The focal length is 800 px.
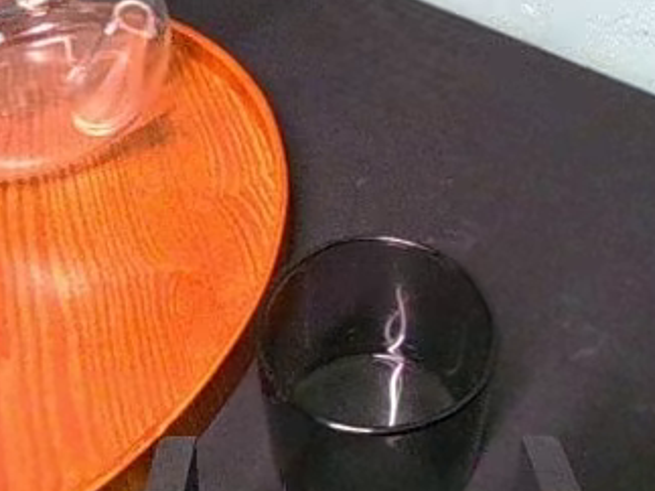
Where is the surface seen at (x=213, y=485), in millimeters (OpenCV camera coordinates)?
(-35, 73, 246)

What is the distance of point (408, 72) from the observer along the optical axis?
0.392 metres

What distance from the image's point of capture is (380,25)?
421 mm

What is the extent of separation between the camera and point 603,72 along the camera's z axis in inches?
15.41

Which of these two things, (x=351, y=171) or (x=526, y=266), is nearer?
(x=526, y=266)

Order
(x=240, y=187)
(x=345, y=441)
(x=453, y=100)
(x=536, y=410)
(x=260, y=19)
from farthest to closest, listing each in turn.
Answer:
(x=260, y=19) > (x=453, y=100) > (x=240, y=187) > (x=536, y=410) > (x=345, y=441)

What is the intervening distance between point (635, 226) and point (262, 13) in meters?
0.234

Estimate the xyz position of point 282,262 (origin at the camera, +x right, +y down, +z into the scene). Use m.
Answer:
(-0.017, 0.006, 0.301)

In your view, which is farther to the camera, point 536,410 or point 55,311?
point 55,311

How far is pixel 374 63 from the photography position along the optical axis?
0.397m

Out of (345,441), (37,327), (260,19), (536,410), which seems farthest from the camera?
(260,19)

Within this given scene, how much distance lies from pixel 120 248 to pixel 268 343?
4.47 inches

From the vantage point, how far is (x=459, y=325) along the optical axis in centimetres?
23.7

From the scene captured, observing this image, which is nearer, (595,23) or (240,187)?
(240,187)

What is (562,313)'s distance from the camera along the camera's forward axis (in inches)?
11.23

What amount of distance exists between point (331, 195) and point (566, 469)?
184mm

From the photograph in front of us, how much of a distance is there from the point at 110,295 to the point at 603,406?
0.582 feet

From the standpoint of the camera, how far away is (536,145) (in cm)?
34.9

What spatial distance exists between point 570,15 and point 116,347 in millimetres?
266

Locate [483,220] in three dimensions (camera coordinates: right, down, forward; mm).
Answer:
(62, -10, 319)

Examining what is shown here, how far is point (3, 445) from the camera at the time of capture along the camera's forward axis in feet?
0.840

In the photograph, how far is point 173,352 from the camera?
278 mm

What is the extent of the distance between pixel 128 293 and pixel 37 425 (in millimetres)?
59
